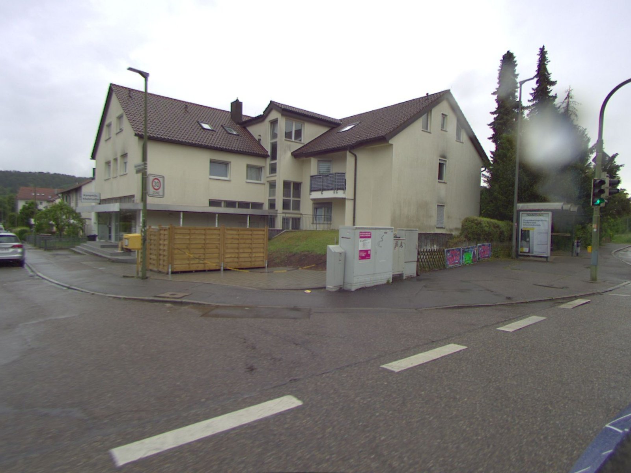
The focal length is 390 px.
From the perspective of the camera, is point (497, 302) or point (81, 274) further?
point (81, 274)

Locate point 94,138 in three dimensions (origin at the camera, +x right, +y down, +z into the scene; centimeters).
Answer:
(-1632, -696, 2832)

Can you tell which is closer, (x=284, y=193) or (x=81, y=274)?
(x=81, y=274)

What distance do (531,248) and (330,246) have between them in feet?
44.1

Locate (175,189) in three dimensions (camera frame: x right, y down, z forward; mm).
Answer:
(-8274, -2682, 22891)

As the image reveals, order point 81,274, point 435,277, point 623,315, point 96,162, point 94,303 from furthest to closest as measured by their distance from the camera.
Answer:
point 96,162 > point 81,274 > point 435,277 > point 94,303 > point 623,315

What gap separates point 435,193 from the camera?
23810 millimetres

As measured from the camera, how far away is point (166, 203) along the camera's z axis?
2094 centimetres

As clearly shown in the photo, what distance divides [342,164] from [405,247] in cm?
1315

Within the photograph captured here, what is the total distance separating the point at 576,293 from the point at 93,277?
1417cm

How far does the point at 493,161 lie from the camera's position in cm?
2615

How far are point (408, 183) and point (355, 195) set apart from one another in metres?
3.03

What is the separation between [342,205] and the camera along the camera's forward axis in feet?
79.2

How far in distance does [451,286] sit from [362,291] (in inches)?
101

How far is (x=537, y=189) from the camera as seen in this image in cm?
2316

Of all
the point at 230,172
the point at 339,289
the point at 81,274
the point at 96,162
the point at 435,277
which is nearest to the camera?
the point at 339,289

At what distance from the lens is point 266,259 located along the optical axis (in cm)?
1513

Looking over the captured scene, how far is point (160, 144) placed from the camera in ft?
72.8

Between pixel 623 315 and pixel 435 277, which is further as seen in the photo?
pixel 435 277

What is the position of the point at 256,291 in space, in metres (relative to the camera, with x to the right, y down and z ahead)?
(-1.43, 1.28, 9.45)

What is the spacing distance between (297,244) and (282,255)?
154 cm

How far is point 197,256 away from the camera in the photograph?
43.6 feet

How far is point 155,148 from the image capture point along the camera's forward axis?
22001mm
